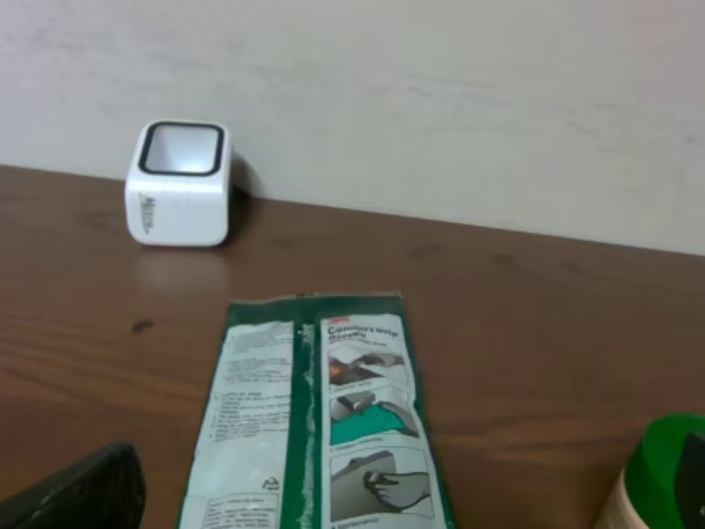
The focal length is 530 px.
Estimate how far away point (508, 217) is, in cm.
61.7
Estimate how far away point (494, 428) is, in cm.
34.3
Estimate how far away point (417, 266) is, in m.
0.521
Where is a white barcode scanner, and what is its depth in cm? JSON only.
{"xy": [175, 192], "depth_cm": 47.3}
